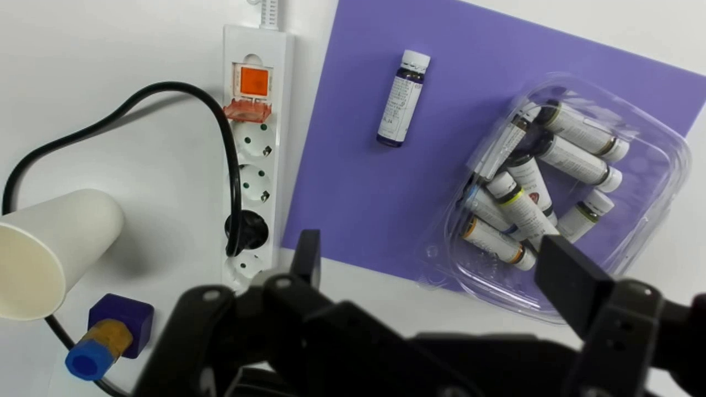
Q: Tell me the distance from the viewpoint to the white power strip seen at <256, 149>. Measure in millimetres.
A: 348
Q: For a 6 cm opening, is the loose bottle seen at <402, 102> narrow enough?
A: yes
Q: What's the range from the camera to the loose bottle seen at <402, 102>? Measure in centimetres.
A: 33
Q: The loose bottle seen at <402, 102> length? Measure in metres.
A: 0.08
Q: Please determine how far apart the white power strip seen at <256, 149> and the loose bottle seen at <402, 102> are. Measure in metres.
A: 0.13
